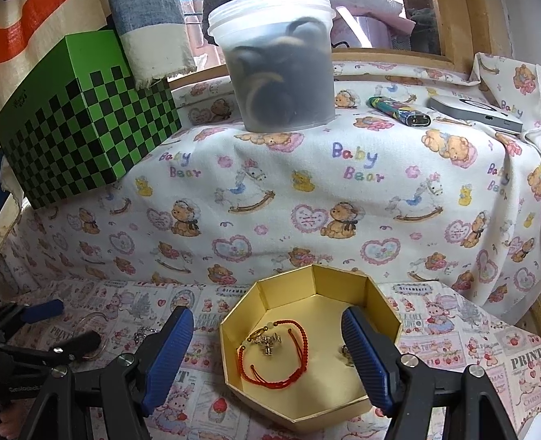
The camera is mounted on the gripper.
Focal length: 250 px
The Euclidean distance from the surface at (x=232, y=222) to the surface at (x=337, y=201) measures 8.7 centimeters.
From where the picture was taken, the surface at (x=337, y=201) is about 17.9 centimeters away.
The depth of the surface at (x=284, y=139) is 16.2 centimeters.
